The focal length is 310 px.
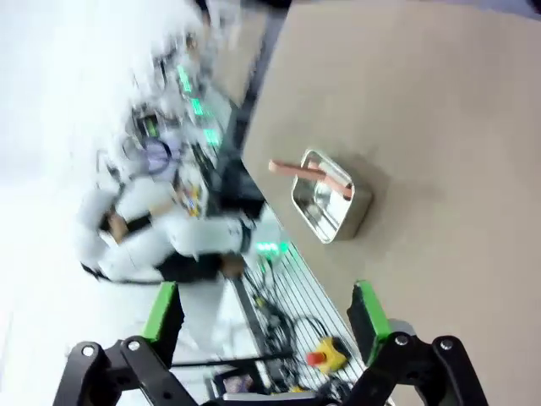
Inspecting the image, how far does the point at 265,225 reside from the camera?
3.647 feet

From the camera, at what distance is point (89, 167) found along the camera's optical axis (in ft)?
11.777

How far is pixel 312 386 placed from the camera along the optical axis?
836 mm

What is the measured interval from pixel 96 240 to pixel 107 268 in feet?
0.327

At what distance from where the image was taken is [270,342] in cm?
107.9

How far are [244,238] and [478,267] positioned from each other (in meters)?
0.808

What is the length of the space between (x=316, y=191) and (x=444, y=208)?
0.322 m

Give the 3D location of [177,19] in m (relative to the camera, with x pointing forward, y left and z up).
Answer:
(3.005, 1.114, 2.223)

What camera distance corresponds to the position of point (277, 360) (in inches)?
39.80

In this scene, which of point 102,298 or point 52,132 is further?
point 52,132

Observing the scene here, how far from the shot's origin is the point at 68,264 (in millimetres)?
2525

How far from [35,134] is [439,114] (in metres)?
4.277

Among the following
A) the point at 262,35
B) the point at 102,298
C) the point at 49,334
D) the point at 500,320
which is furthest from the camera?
the point at 102,298

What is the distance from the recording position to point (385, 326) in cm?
9.9

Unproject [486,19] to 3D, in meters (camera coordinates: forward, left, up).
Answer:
(0.309, -0.317, 0.279)

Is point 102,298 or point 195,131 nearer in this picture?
point 195,131

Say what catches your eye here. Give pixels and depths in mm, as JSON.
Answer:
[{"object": "pan", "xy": [329, 204], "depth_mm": 638}]

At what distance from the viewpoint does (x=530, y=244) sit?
26.6cm
